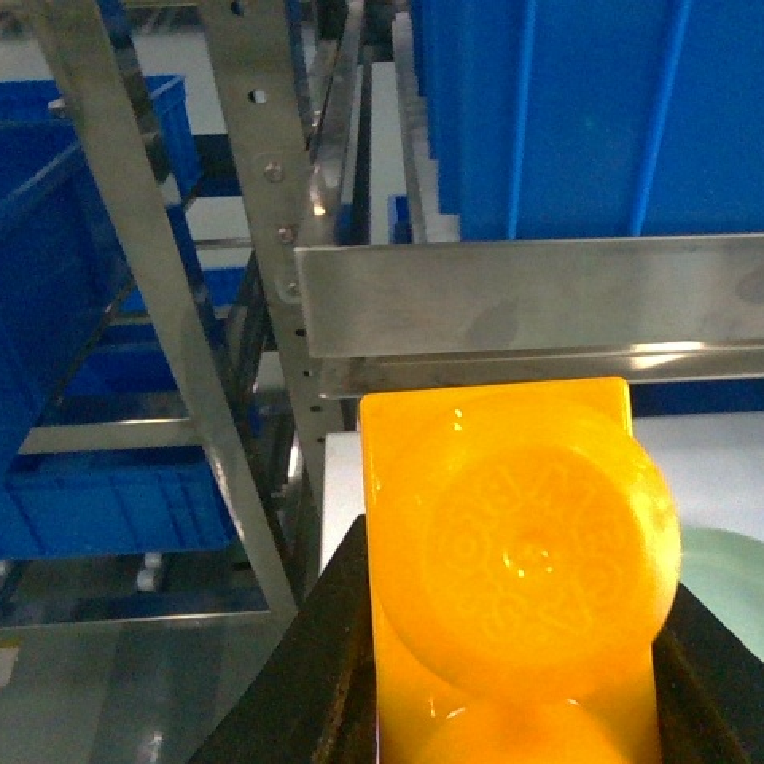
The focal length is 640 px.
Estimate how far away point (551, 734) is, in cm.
6.6
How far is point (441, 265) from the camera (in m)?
0.332
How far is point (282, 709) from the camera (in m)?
0.062
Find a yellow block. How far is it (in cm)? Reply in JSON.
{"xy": [519, 541], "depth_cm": 6.5}
